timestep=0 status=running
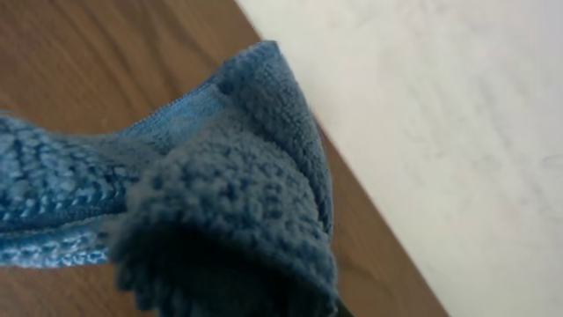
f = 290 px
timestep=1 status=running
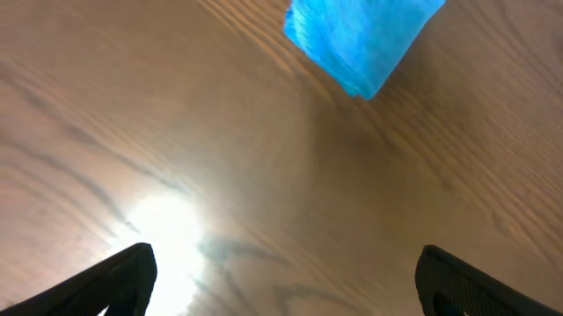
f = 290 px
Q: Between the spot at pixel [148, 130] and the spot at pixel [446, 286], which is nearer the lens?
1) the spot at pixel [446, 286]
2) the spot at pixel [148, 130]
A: 1
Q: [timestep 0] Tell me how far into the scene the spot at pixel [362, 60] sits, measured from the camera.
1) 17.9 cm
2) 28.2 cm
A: 2
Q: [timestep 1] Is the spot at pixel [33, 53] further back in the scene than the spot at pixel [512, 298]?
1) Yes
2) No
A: 1
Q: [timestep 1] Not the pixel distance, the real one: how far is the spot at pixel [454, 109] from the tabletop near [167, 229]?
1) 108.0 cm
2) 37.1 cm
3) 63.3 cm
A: 2
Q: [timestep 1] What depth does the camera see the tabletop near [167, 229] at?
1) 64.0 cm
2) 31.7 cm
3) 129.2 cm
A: 2
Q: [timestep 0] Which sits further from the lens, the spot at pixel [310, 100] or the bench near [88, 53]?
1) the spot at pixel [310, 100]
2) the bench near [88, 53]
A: 1
